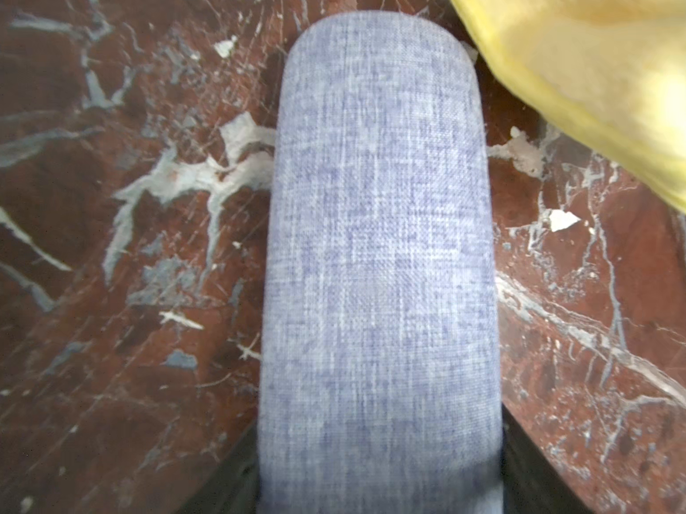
Q: fingers to the cloth @ [379, 422] how far
A: 33 millimeters
